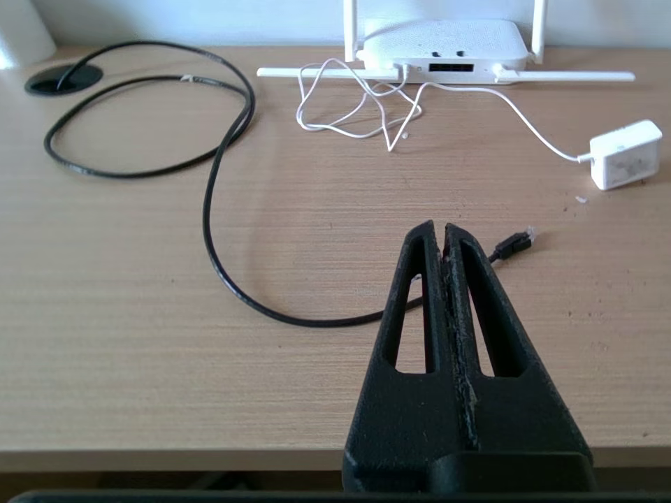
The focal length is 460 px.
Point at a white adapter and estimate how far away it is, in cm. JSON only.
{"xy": [625, 154], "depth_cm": 41.2}
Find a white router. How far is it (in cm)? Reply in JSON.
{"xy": [444, 49], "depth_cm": 57.6}
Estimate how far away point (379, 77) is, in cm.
57.0
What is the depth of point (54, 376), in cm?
31.4
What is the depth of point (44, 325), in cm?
34.2
